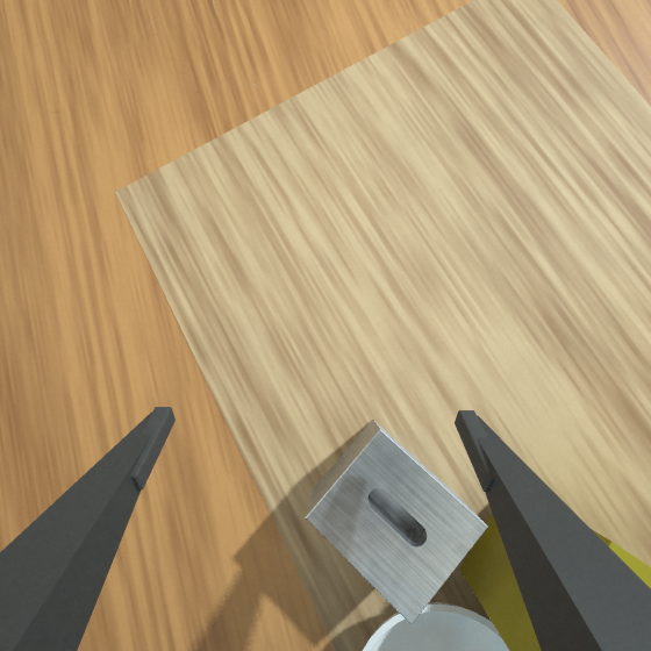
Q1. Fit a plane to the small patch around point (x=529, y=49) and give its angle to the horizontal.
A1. 0°

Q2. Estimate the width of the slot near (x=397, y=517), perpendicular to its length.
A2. 1 centimetre

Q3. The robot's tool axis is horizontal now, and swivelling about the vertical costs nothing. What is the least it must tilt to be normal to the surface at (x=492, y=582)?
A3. 0°

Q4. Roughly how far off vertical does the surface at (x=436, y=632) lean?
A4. 89°

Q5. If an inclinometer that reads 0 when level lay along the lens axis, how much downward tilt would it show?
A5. 80°

